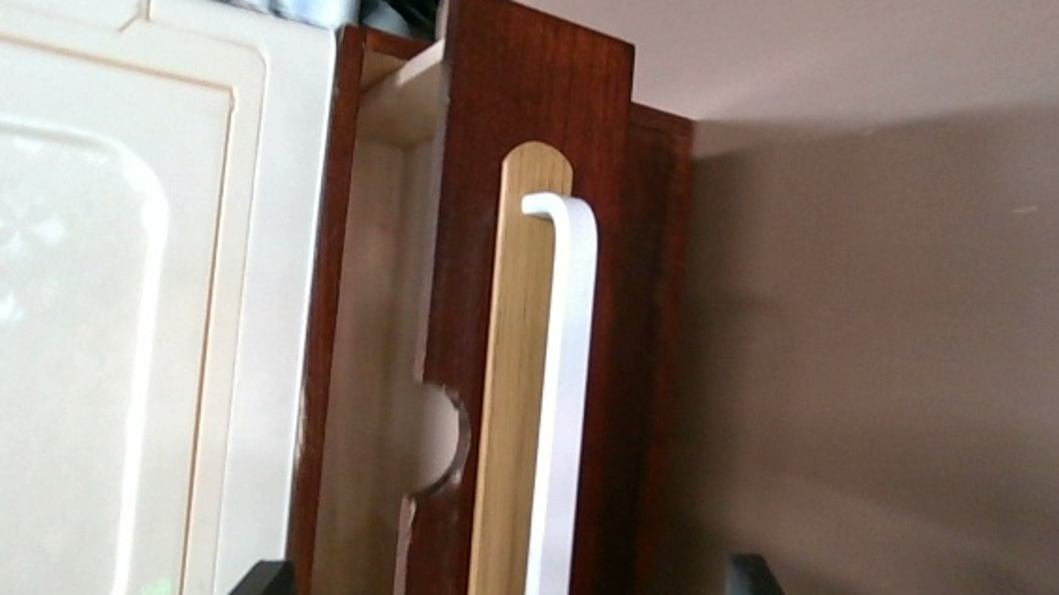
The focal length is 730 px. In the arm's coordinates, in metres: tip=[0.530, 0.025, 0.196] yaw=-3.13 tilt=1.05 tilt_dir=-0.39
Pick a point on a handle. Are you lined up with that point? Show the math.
Handle: pixel (556, 442)
Spot straight below the gripper: (975, 485)
Error right in the image: about -0.059 m
Error up in the image: about 0.019 m
Image right, in the arm's axes = (cos(yaw), sin(yaw)) = (cos(-3.13), sin(-3.13)) = (-1.000, -0.012)
Image up, in the arm's axes = (-sin(yaw), cos(yaw)) = (0.012, -1.000)
Move = error right * image right + error up * image up = -0.059 * (-1.000, -0.012) + 0.019 * (0.012, -1.000) = (0.059, -0.018) m
Goal = tip + move = (0.530, 0.025) + (0.059, -0.018) = (0.589, 0.007) m
Distance to move = sqrt(0.059^2 + (-0.018)^2) = 0.062 m
Lined up (within 0.02 m)? 0.062 >= 0.02, so no
